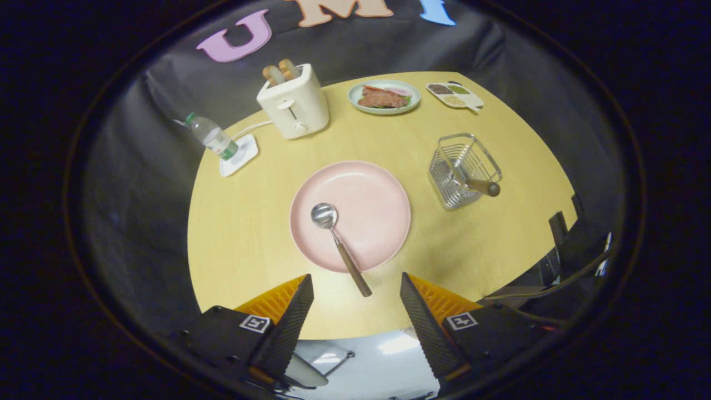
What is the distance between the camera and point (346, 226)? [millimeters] 301
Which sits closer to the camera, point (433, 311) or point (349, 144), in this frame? point (433, 311)
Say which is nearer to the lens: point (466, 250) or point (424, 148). point (466, 250)
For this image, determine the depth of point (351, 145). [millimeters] 369
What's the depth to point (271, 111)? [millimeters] 290
